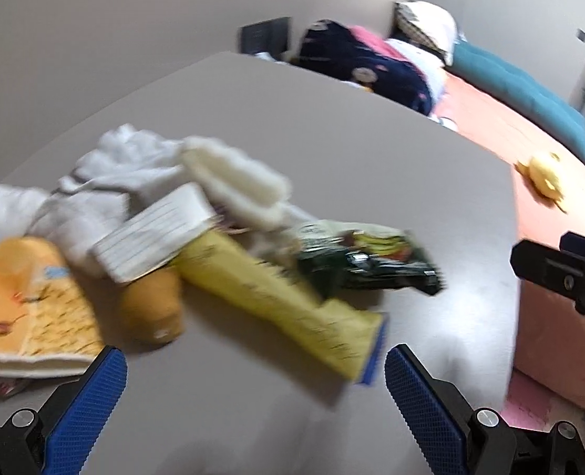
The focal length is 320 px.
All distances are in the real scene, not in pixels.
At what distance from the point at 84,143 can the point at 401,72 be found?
578mm

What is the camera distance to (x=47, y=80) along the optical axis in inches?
9.68

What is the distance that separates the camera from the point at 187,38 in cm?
40.6

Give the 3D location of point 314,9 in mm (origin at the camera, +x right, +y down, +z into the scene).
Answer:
(72, -582, 678)

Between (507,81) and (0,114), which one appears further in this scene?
(507,81)

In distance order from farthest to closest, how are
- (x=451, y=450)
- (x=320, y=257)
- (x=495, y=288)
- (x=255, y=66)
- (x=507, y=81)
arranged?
1. (x=507, y=81)
2. (x=255, y=66)
3. (x=495, y=288)
4. (x=320, y=257)
5. (x=451, y=450)

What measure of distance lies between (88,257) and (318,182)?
196mm

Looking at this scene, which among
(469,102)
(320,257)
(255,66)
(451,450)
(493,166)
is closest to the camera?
(451,450)

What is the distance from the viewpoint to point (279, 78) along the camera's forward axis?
1.402 feet

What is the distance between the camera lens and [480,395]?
0.580 feet

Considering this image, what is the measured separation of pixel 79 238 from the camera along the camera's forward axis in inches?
7.20

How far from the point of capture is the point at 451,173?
33.5cm

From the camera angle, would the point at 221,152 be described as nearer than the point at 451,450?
No

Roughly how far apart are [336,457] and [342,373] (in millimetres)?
48

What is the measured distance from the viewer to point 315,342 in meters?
0.167

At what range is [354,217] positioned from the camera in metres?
0.262

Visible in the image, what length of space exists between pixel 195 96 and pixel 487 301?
386mm

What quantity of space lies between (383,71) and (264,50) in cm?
24.0

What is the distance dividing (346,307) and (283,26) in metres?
0.646

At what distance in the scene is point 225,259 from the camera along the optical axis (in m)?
0.184

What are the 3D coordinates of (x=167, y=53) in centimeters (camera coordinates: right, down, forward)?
(-17.0, -27.1, 39.0)

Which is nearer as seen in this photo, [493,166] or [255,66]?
[493,166]

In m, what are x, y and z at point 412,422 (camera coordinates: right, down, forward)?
(0.039, 0.056, 0.084)
